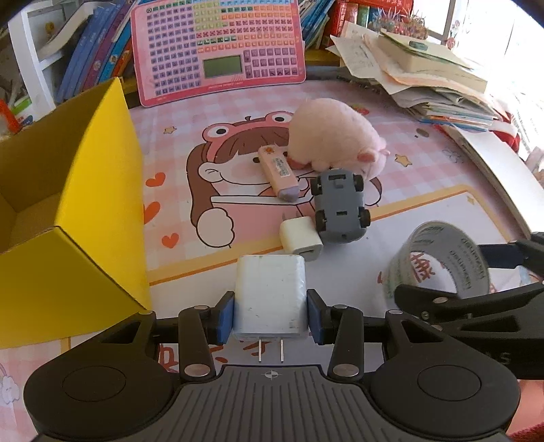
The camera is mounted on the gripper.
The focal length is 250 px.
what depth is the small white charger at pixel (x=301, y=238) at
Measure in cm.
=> About 19.4 cm from the camera.
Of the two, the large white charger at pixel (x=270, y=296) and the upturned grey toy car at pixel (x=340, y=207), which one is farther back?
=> The more distant is the upturned grey toy car.
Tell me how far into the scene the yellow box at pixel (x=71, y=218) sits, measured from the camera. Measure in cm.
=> That's 9.1 cm.
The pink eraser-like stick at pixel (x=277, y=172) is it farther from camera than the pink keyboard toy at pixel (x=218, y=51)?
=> no
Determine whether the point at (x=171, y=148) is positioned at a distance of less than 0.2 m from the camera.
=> no
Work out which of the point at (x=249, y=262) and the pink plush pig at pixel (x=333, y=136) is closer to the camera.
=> Pretty sure it's the point at (x=249, y=262).
